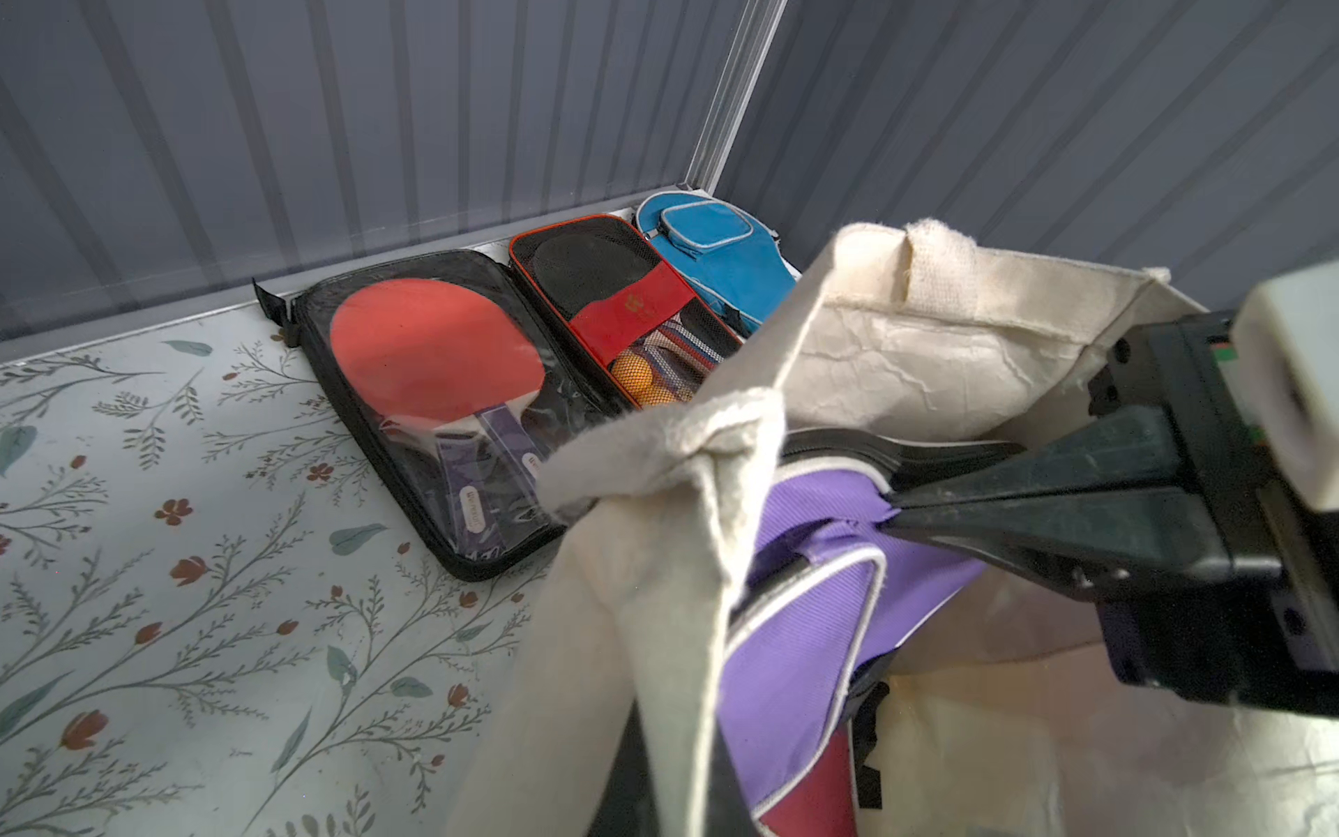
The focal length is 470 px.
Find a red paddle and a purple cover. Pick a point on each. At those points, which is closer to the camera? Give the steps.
Red paddle: pixel (439, 361), depth ≈ 37.6 cm
Purple cover: pixel (839, 521), depth ≈ 14.6 cm
Comparison: 14.6 < 37.6
Answer: purple cover
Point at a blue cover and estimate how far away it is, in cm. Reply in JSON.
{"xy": [718, 245], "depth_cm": 59.1}
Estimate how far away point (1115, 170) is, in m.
0.488
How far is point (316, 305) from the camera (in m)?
0.363
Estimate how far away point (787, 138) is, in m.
0.694
